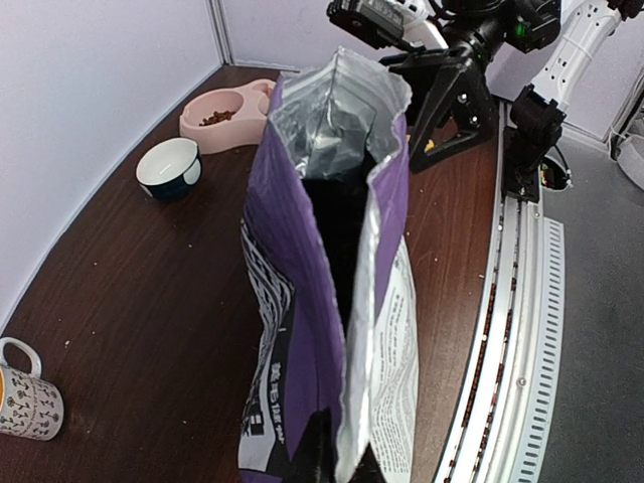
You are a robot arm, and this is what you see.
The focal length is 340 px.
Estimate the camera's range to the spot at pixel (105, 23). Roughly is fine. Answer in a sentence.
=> From where the picture was taken, the spot at pixel (105, 23) is about 45 cm away.
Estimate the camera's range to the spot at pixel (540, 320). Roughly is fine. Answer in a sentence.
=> From where the picture was taken, the spot at pixel (540, 320) is about 39 cm away.
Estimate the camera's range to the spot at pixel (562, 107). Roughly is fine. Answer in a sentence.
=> From where the picture was taken, the spot at pixel (562, 107) is about 39 cm away.
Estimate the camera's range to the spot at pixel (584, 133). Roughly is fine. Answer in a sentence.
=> From where the picture was taken, the spot at pixel (584, 133) is about 60 cm away.
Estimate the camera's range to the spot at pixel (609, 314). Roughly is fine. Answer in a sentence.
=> From where the picture was taken, the spot at pixel (609, 314) is about 38 cm away.
